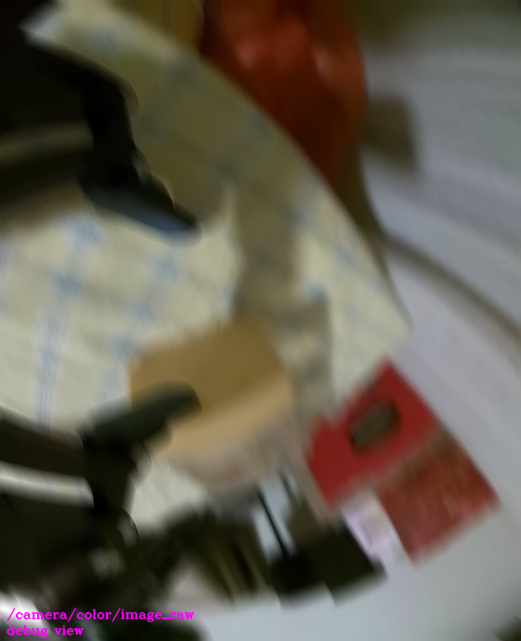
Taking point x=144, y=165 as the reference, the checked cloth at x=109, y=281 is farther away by 3.9 cm.
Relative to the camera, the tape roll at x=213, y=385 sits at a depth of 11.9 cm.
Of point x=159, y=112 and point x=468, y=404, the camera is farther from point x=468, y=404.
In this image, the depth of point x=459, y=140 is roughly 14.1 cm.
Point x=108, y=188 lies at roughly 6.2 cm from the camera.
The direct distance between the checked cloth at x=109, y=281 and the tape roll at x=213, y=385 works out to 6.9 cm.
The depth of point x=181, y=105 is 7.5 cm.
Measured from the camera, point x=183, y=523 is 67.9 cm away.
